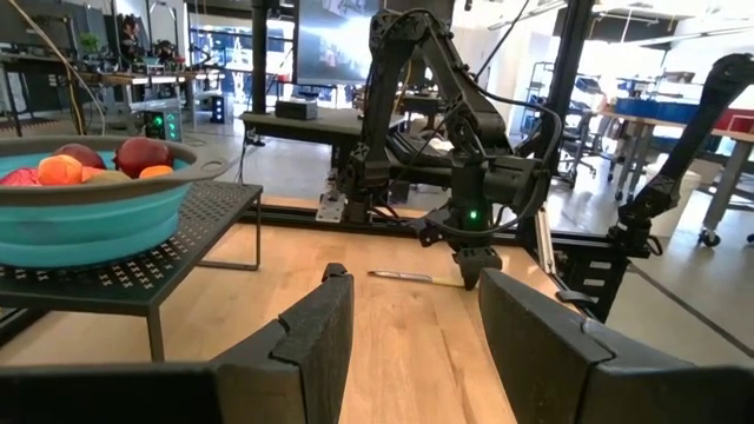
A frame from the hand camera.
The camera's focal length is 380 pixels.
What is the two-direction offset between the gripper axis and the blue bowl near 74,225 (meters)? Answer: left by 0.23m; down by 0.04m
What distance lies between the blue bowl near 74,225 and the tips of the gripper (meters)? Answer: 0.28m
